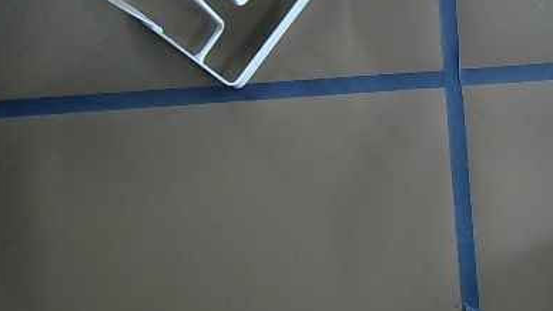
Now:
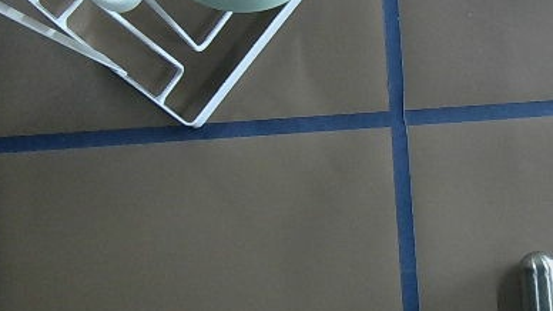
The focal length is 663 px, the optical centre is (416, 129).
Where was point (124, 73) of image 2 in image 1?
[160, 29]
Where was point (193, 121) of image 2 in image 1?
[234, 81]
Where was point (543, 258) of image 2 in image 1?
out of view
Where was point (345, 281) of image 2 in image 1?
[398, 251]
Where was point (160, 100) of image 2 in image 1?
[199, 58]
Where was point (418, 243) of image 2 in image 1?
[475, 211]
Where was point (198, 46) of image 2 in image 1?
out of view
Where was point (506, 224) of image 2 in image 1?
out of view
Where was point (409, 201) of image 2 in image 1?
[466, 167]
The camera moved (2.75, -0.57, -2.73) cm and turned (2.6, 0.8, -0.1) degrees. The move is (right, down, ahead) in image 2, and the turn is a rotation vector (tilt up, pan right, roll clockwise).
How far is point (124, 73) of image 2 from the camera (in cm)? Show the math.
Match in image 1: (160, 29)
Lens distortion: small
Corrected for the turn = (160, 29) rotated by (-2.6, -0.8, 0.1) degrees = (151, 59)
Disparity in x = 151 − 124 = 27 px
Pixels from centre = 151 − 416 = -265 px
Depth = (focal length × move right − pixels from centre × move ahead) ÷ disparity = (663 × 2.75 − (-265) × (-2.73)) ÷ 27 = (1823.25 − 723.45) ÷ 27 = 1099.8 ÷ 27 = 40.7 cm
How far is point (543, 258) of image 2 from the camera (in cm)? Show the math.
Match in image 1: out of view, so can't triangulate
Depth by eye ≈ 38.8 cm
